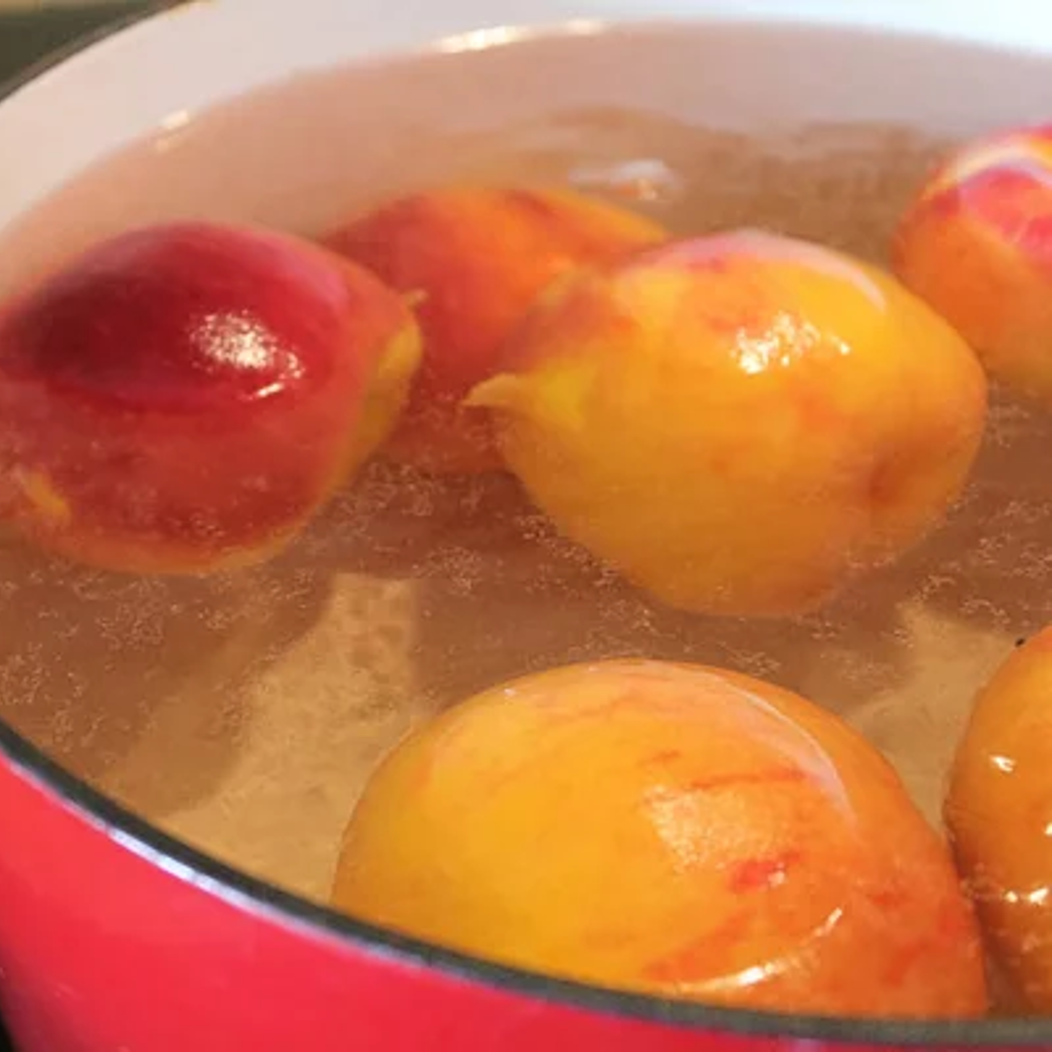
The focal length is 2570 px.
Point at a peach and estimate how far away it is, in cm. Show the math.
Position in the image: (669, 845)
Edge pixels: (369, 787), (969, 908)
Apparent size = √((969 − 369)² + (908 − 787)²) = 612 px
Actual size ≈ 7.9 cm
Distance = focal length × actual size / apparent size = 2570 × 7.9 / 612 = 33.2 cm
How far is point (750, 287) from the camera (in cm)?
41.1
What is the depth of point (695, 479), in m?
0.398
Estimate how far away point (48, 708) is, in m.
0.387
